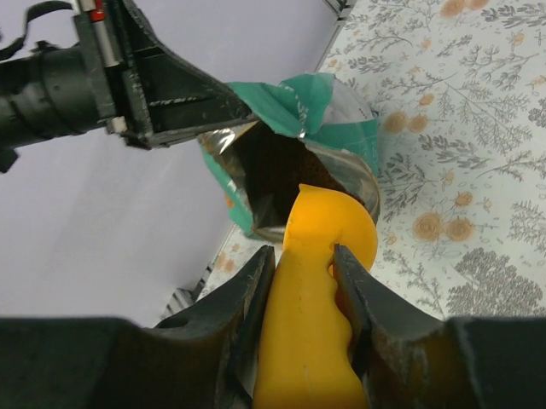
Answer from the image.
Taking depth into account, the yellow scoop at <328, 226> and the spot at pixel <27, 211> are sixty-four centimetres apart.
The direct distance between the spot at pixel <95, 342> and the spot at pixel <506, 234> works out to forty-four centimetres.
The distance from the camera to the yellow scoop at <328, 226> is eighteen centimetres.
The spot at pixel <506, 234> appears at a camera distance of thirty-eight centimetres.
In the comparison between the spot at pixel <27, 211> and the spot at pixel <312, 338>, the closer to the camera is the spot at pixel <312, 338>.
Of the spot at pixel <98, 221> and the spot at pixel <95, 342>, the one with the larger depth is the spot at pixel <98, 221>.
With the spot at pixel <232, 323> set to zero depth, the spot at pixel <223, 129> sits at twenty-one centimetres.
